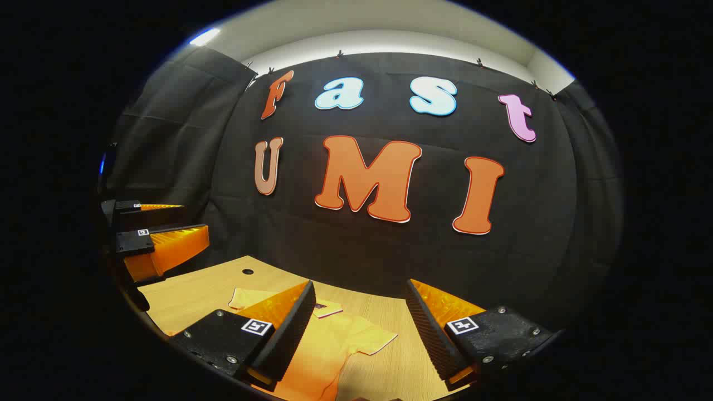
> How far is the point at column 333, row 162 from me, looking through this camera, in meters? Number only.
0.609
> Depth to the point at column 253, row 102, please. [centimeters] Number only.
69.1
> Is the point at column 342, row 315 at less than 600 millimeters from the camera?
Yes.
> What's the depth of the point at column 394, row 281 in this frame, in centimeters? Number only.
61.2
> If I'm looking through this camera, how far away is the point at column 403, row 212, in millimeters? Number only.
562
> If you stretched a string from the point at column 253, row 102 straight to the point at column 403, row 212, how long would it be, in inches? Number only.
38.5
